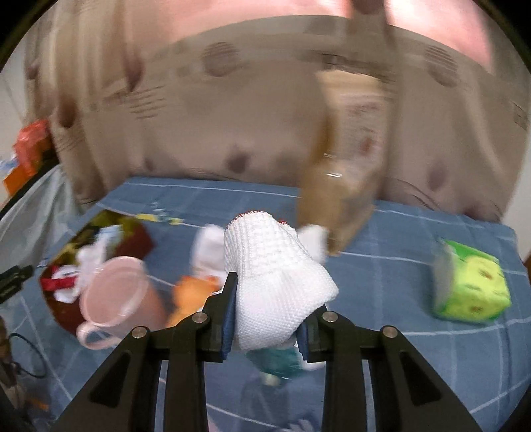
The estimated width of the white knitted cloth at (275, 276) is 5 centimetres.
Of the two, the brown paper bag at (342, 199) and the white knitted cloth at (275, 276), the one nearest the camera is the white knitted cloth.
